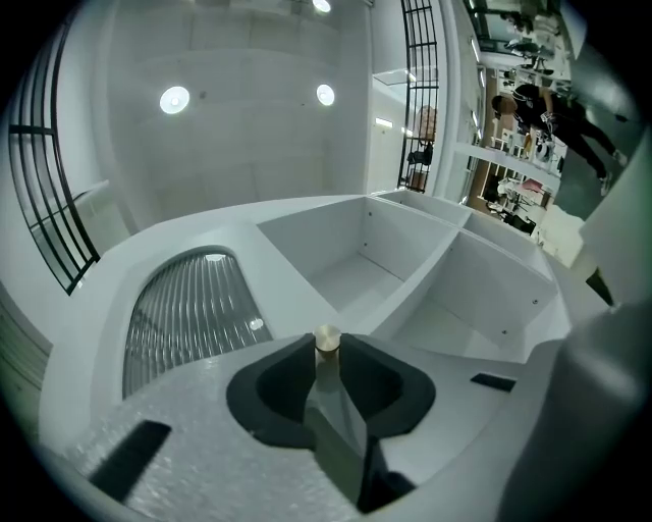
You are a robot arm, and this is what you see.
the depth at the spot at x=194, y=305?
Its depth is about 143 mm.
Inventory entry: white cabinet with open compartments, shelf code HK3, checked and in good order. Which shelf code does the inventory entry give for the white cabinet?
The cabinet's shelf code is HK3.
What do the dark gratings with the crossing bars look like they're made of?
They look like they're made of dark-painted metal.
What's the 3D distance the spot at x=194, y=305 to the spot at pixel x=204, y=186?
I get 4121 mm.
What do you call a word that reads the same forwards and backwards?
A word that reads the same both ways is called a palindrome.
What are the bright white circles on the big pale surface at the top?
Round ceiling lights.
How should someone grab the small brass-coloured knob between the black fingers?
Gently pinch it from both sides.
